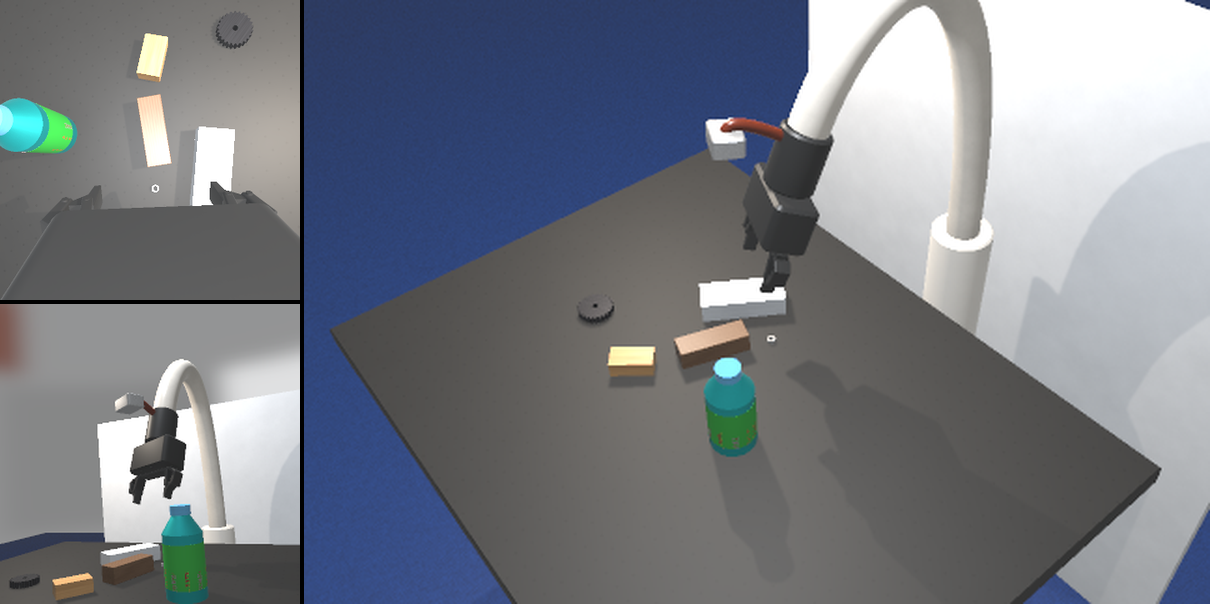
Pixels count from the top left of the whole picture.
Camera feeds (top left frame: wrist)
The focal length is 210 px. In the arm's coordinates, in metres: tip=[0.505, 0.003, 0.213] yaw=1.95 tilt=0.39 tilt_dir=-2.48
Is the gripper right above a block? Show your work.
Block: pixel (154, 130)
Going straight down, the gripper lands at: (160, 178)
Gap right in the image ≈ -0.005 m
Gap up in the image ≈ 0.065 m
Image right, in the arm's axes = (cos(yaw), sin(yaw)) = (cos(1.95), sin(1.95)) = (-0.370, 0.929)
Image up, in the arm's axes = (-sin(yaw), cos(yaw)) = (-0.929, -0.370)
Move = gap right × image right + gap up × image up = -0.005 × (-0.370, 0.929) + 0.065 × (-0.929, -0.370) = (-0.059, -0.029) m
New position = tip + move = (0.505, 0.003) + (-0.059, -0.029) = (0.446, -0.026) m
Distance to move = √((-0.059)² + (-0.029)²) = 0.066 m
Lined up (within 0.02 m)? 0.066 ≥ 0.02, so no
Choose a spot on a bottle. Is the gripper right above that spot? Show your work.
Bottle: pixel (24, 126)
Going straight down, the gripper lands at: (160, 178)
Gap right in the image ≈ -0.132 m
Gap up in the image ≈ 0.063 m
Image right, in the arm's axes = (cos(yaw), sin(yaw)) = (cos(1.95), sin(1.95)) = (-0.370, 0.929)
Image up, in the arm's axes = (-sin(yaw), cos(yaw)) = (-0.929, -0.370)
Move = gap right × image right + gap up × image up = -0.132 × (-0.370, 0.929) + 0.063 × (-0.929, -0.370) = (-0.010, -0.146) m
New position = tip + move = (0.505, 0.003) + (-0.010, -0.146) = (0.495, -0.143) m
Distance to move = √((-0.010)² + (-0.146)²) = 0.146 m
Lined up (within 0.02 m)? 0.146 ≥ 0.02, so no
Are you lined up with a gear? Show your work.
Gear: pixel (234, 30)
Going straight down, the gripper lands at: (160, 178)
Gap right in the image ≈ 0.112 m
Gap up in the image ≈ 0.209 m
Image right, in the arm's axes = (cos(yaw), sin(yaw)) = (cos(1.95), sin(1.95)) = (-0.370, 0.929)
Image up, in the arm's axes = (-sin(yaw), cos(yaw)) = (-0.929, -0.370)
Move = gap right × image right + gap up × image up = 0.112 × (-0.370, 0.929) + 0.209 × (-0.929, -0.370) = (-0.236, 0.027) m
New position = tip + move = (0.505, 0.003) + (-0.236, 0.027) = (0.269, 0.030) m
Distance to move = √((-0.236)² + 0.027²) = 0.238 m
Lined up (within 0.02 m)? 0.238 ≥ 0.02, so no
